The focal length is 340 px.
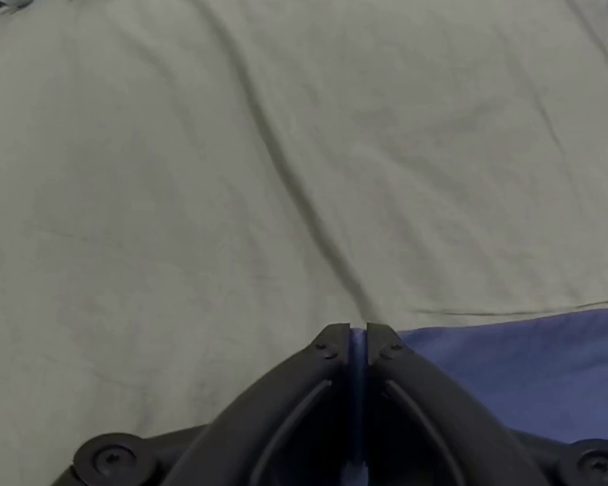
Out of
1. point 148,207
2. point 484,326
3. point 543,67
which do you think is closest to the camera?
point 484,326

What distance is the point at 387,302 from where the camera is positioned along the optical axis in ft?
0.651

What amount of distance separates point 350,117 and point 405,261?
5.00 inches

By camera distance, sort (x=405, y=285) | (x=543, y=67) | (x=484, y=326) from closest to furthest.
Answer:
1. (x=484, y=326)
2. (x=405, y=285)
3. (x=543, y=67)

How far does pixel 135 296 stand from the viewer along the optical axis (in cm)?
20.1

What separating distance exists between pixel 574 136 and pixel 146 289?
0.399 m

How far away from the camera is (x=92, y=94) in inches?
10.91

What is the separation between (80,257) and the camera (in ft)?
0.692

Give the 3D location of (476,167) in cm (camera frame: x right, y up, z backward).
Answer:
(13.6, 5.7, -23.8)

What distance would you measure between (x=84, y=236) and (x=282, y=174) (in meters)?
0.153

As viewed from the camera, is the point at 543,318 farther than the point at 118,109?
No

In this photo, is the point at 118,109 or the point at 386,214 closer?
the point at 386,214

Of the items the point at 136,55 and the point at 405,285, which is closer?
the point at 405,285

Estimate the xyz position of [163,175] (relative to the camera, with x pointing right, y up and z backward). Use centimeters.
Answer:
(-10.6, 4.6, -23.6)

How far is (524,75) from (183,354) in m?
0.416

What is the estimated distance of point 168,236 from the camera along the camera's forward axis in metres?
0.217

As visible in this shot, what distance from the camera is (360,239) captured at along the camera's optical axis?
8.47 inches

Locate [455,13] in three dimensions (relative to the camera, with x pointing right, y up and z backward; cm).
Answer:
(19.2, 29.9, -34.1)

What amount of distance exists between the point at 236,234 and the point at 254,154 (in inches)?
2.55

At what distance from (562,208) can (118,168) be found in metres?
0.360

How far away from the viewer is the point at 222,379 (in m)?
0.183

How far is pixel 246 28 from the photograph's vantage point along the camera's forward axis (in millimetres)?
314

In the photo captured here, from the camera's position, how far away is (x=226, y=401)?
0.178 m
